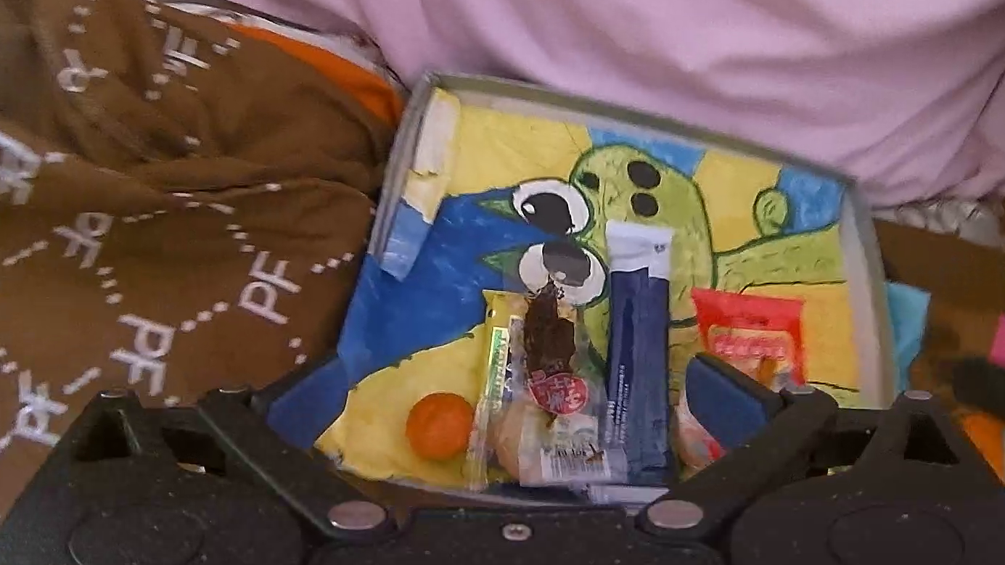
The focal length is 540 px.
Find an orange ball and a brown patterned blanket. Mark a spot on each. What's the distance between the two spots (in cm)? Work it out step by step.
Orange ball: at (439, 426), depth ≈ 25.5 cm
Brown patterned blanket: at (112, 237), depth ≈ 21.1 cm
Offset in the image plane ≈ 18.4 cm
Depth offset = 25.5 − 21.1 = 4.4 cm
Distance = √(offset in the image plane² + depth offset²) = √(18.4² + 4.4²) = 18.9 cm
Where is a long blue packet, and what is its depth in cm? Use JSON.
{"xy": [638, 360], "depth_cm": 29.9}
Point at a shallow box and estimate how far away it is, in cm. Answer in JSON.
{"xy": [395, 172], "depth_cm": 31.3}
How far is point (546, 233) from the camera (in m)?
0.344
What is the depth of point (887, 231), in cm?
38.0
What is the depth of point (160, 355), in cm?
20.2
